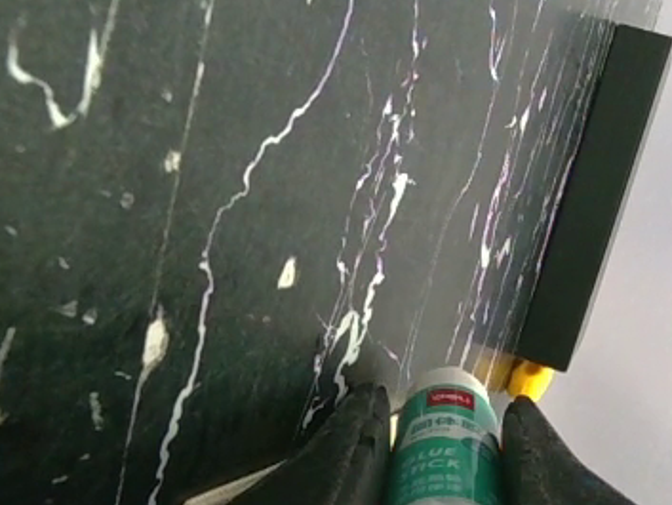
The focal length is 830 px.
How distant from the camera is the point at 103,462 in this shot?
0.076 metres

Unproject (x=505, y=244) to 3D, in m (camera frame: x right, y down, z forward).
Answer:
(0.054, -0.002, 0.255)

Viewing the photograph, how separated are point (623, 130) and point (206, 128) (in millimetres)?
320

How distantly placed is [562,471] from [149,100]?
0.066 meters

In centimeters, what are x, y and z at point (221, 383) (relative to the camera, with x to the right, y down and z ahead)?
(-1.2, 1.5, 9.3)

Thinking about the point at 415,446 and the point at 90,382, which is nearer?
the point at 90,382

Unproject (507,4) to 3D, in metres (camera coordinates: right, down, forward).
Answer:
(0.034, -0.048, 0.161)

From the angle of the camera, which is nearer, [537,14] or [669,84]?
[537,14]

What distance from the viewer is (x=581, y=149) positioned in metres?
0.365

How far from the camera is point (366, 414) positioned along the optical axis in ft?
0.421

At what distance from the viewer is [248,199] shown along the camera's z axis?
8.6 cm

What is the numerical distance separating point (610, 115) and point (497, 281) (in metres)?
0.141

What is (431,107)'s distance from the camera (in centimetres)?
13.6

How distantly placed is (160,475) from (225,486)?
18 millimetres

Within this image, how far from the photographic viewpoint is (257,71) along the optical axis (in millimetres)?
81

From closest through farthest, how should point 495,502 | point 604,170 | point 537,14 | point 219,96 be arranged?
1. point 219,96
2. point 495,502
3. point 537,14
4. point 604,170

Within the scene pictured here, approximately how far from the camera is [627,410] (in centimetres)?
67.1

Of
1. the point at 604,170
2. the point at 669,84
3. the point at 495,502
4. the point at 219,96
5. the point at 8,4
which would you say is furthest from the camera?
the point at 669,84

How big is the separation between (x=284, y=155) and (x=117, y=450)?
0.114ft

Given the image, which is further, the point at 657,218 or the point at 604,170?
the point at 657,218

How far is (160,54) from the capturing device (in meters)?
0.066

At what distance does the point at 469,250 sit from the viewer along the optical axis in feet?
0.666
